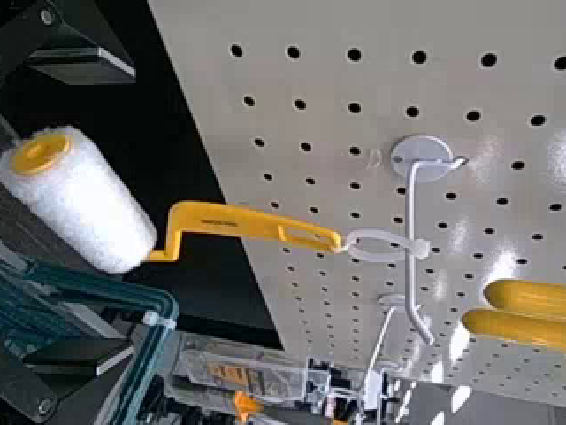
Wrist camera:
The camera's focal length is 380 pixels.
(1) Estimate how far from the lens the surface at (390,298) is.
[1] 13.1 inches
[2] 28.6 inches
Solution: [1]
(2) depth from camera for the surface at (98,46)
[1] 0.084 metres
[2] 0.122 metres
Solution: [2]
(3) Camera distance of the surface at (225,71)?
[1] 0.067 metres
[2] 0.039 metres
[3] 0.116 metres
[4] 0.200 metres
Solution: [4]
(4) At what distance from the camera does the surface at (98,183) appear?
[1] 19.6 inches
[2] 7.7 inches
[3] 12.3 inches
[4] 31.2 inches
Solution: [2]
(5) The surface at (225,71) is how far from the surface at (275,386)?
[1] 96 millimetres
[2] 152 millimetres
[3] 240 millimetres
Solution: [3]
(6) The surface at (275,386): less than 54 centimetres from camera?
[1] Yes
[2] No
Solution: [1]
